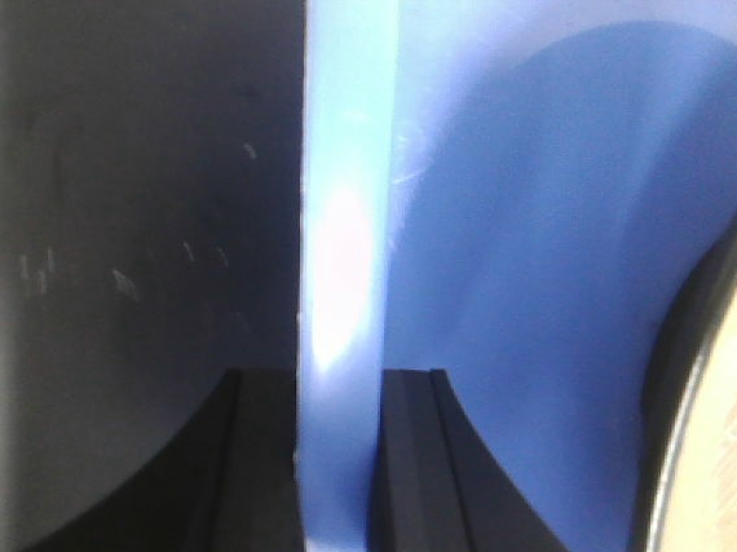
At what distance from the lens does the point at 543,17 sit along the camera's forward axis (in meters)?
0.161

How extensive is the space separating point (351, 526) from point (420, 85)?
0.109 metres

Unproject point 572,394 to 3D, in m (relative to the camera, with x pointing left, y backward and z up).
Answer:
(-0.054, -0.176, -0.032)

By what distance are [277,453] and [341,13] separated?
57 millimetres

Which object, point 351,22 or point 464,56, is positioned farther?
point 464,56

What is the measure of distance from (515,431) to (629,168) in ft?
0.246

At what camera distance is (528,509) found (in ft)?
0.261

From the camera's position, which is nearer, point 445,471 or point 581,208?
point 445,471

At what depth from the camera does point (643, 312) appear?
178 millimetres

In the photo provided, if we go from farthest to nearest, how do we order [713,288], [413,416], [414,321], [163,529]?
[414,321] → [713,288] → [413,416] → [163,529]

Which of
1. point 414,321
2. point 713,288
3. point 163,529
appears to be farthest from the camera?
point 414,321

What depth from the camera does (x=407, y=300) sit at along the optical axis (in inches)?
6.61

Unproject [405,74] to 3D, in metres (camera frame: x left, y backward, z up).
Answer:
(-0.009, -0.160, 0.051)

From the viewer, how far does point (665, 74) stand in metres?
0.169

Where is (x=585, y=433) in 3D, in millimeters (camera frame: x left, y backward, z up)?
(-57, -176, -42)

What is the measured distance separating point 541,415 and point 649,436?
26mm

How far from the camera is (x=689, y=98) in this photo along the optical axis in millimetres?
170

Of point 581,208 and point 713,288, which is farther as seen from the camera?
point 581,208

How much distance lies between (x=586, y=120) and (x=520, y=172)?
2.1 centimetres

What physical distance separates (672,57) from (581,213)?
0.047 meters

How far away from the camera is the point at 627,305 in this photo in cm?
17.7

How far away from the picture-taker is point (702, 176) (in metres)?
0.173

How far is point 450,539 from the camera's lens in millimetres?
73
